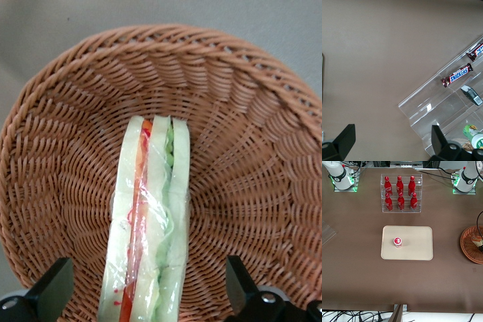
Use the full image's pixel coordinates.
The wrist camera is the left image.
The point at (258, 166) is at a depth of 8.7 inches.
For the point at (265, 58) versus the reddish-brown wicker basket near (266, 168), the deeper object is the reddish-brown wicker basket near (266, 168).
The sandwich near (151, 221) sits 6.5 inches from the camera.
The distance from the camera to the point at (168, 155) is 7.5 inches.
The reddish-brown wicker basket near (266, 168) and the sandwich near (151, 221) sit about 4.5 inches from each other.
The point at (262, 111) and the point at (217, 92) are 1.5 inches apart.
